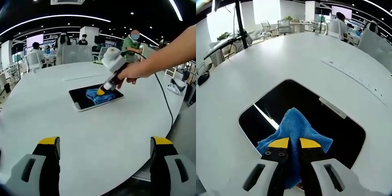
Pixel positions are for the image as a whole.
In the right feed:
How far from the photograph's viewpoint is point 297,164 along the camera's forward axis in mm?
86

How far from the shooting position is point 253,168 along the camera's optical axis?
46 mm

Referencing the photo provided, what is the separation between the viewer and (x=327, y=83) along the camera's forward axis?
0.225m

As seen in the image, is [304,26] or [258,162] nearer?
[258,162]

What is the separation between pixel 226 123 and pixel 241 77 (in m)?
0.161

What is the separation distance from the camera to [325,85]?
0.218m

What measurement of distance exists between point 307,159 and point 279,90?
15.9cm

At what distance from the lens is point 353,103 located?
0.185 meters

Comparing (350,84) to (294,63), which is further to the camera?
(294,63)

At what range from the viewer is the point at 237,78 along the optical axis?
0.243 m

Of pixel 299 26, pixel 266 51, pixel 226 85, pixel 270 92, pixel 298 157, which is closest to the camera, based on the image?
pixel 298 157

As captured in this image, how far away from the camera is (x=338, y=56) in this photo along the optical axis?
0.349m

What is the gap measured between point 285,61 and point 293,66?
45mm

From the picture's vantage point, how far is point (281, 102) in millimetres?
179

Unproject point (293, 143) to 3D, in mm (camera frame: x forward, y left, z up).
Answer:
(104, 0, -61)

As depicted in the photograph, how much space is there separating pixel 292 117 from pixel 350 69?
0.310 m

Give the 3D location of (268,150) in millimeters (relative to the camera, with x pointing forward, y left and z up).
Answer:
(76, 26, -55)
